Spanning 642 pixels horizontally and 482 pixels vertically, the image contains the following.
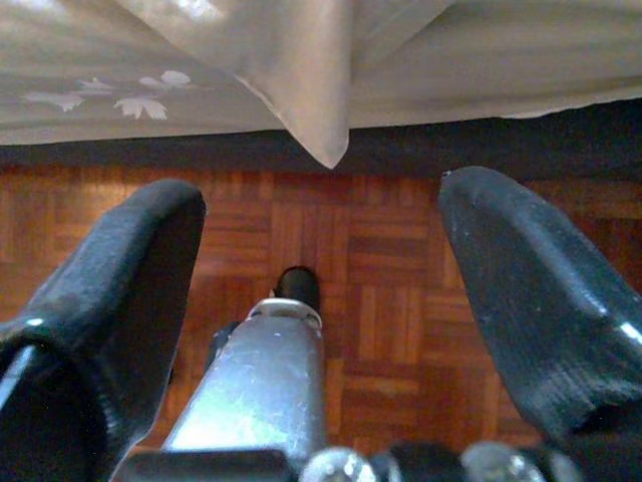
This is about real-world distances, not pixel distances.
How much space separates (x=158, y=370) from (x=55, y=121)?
400 mm

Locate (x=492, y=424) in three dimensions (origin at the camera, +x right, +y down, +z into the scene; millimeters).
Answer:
(266, 302, 641)

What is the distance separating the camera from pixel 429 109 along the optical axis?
1.150 feet

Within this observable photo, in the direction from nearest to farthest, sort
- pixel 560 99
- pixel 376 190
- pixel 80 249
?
pixel 80 249 < pixel 560 99 < pixel 376 190

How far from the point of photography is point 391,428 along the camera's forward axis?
65.6 centimetres

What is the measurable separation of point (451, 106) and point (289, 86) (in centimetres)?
18.6

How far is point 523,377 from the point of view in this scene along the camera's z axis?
0.068 m

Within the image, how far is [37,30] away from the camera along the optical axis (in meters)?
0.243

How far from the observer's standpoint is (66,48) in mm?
254

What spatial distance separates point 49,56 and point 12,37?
20 millimetres

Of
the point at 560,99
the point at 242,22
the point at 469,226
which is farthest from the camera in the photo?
the point at 560,99

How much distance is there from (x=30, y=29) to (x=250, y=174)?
16.30 inches

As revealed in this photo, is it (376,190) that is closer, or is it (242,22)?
(242,22)

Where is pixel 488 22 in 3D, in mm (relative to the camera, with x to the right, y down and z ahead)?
(92, -121, 228)

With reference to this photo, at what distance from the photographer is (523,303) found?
0.220 feet

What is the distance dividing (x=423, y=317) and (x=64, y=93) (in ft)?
1.804

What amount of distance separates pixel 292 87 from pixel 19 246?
2.248 feet

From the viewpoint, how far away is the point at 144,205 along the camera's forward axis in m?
0.072

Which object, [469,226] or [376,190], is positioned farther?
[376,190]

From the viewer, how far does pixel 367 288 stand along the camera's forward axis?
65.0 centimetres

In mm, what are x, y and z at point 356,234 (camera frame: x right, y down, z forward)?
(50, -2, 646)

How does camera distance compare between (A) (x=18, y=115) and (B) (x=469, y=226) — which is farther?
(A) (x=18, y=115)

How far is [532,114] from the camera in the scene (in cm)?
36.0
